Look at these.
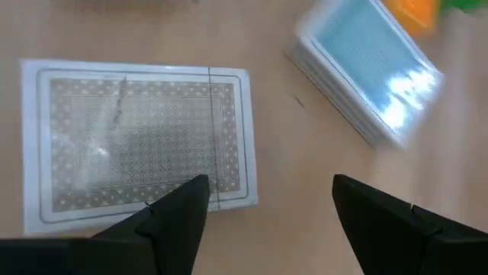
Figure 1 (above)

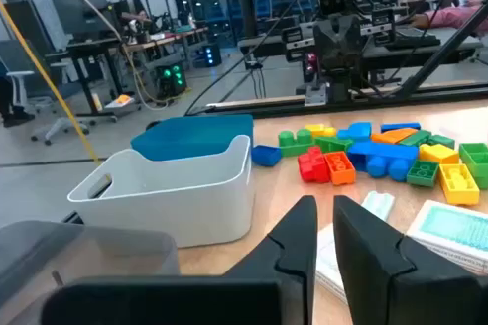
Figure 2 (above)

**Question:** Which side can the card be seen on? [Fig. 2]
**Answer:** right

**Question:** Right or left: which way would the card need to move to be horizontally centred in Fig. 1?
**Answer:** right

